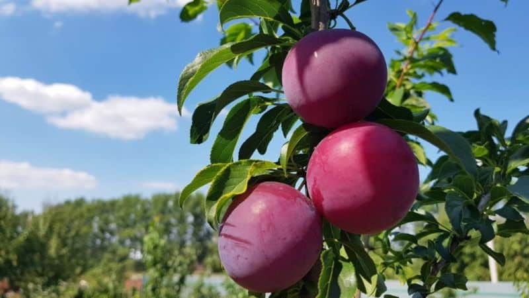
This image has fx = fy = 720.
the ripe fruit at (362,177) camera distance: 12.5 inches
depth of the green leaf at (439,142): 13.3 inches
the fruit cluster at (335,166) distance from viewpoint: 12.7 inches
